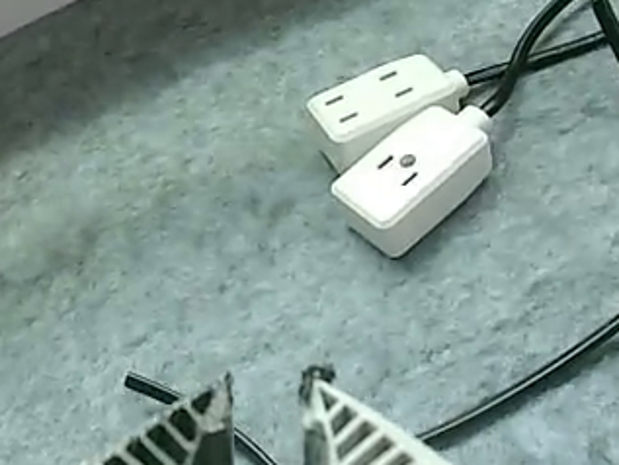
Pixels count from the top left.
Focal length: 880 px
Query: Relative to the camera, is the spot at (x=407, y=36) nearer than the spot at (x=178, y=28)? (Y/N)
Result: Y
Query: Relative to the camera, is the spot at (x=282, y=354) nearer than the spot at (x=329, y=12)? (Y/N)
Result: Y
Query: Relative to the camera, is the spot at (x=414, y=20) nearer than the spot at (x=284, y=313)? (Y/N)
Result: N
